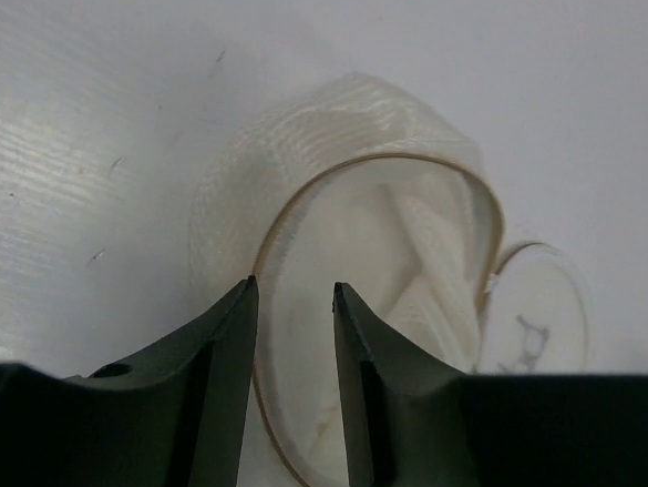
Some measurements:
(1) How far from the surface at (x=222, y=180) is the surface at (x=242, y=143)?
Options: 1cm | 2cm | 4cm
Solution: 2cm
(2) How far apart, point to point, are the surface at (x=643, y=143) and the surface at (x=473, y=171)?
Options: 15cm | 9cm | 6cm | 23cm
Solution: 23cm
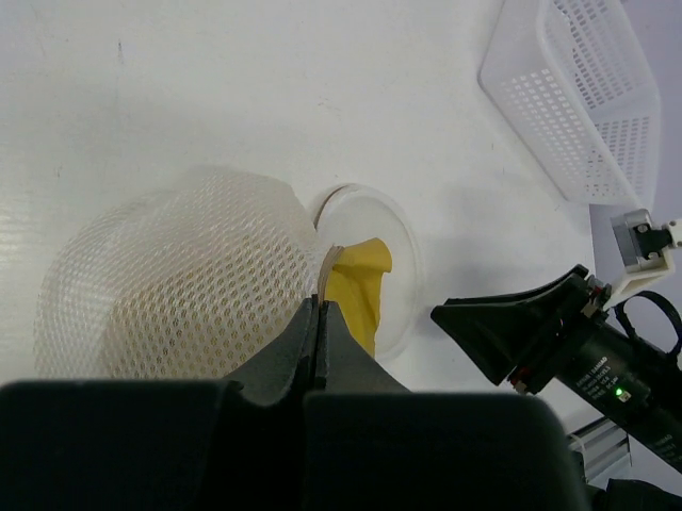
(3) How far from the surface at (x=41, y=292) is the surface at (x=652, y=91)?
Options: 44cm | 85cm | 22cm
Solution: 85cm
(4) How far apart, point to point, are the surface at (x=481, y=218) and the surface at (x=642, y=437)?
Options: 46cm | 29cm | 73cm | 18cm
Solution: 29cm
